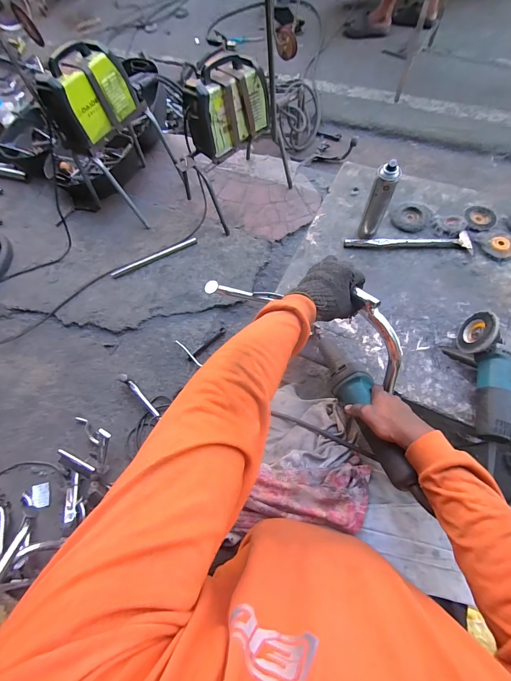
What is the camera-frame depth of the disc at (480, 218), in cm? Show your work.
Edges: (464, 217), (496, 217)
True span parallel to the image plane ≈ 8.7 cm
Apparent span = 496 - 464 = 32 px
Focal length ≈ 300 px
Depth = focal length × true span / apparent span = 300 × 8.7 / 32 = 81.6 cm
